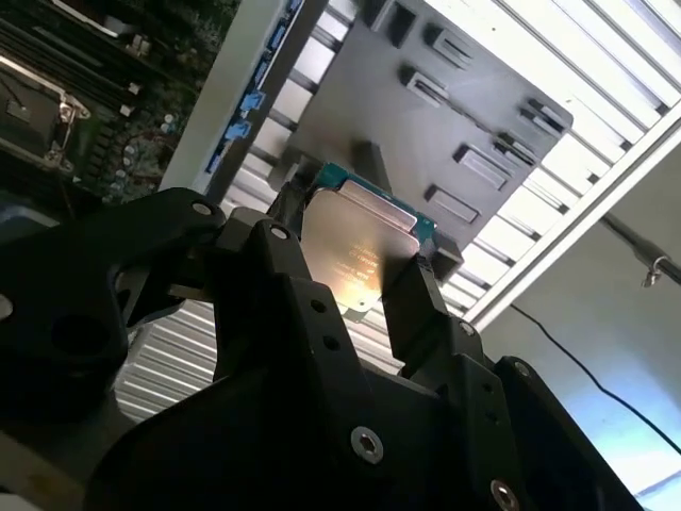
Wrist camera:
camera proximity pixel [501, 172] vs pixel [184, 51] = pixel [184, 51]
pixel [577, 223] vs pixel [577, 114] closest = pixel [577, 114]
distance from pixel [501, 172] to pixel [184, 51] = 30.1 centimetres
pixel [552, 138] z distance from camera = 39.2 centimetres
